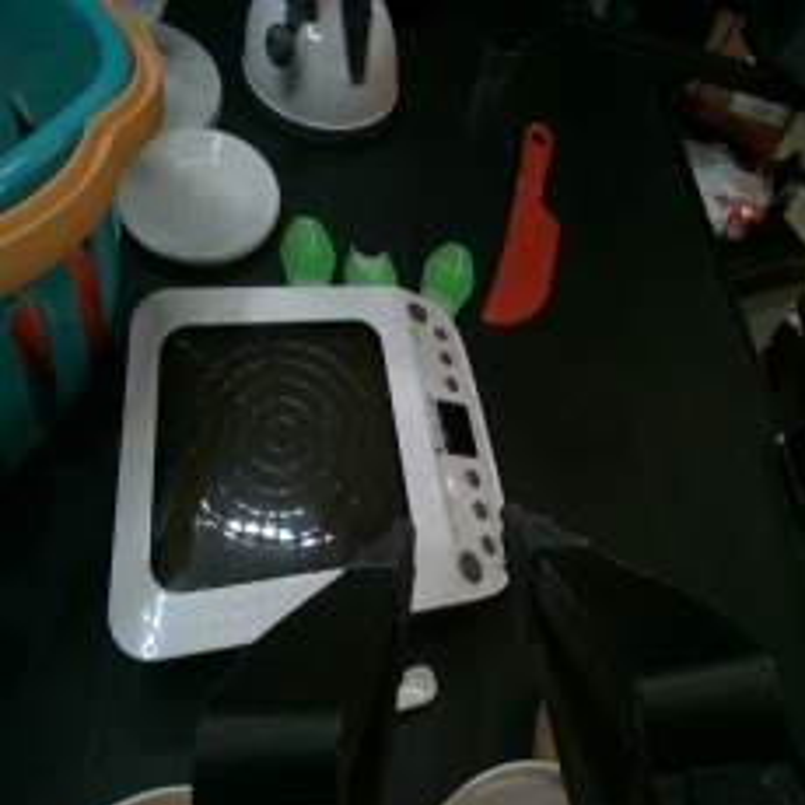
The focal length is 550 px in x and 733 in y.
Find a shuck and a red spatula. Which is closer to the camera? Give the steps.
Shuck: at (449, 267), depth ≈ 33.3 cm
Red spatula: at (526, 229), depth ≈ 38.6 cm
Compare the depths: 33.3 < 38.6
Closer to the camera: shuck
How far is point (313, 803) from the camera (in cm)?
6.9
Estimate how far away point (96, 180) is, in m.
0.170
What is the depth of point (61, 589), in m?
0.228
